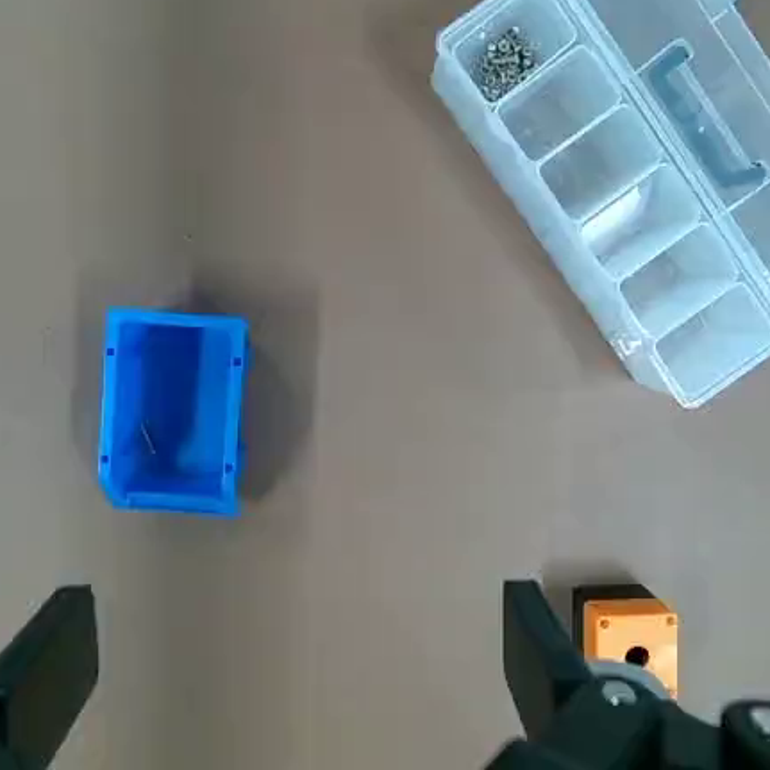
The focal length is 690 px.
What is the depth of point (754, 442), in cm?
64.5
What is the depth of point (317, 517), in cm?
64.6
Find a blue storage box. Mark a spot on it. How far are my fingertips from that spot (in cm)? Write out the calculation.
Where the fingertips would meet: at (305, 586), depth ≈ 15.6 cm
Blue storage box: at (172, 367), depth ≈ 63.7 cm
Forward = object depth − fingertip depth = 63.7 − 15.6 = 48.1 cm
Right of the fingertips ≈ -14.9 cm
Down from the fingertips ≈ -3.4 cm
Total distance = √(forward² + right² + down²) = √(48.1² + (-14.9)² + (-3.4)²) = 50.5 cm
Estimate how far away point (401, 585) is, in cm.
65.1
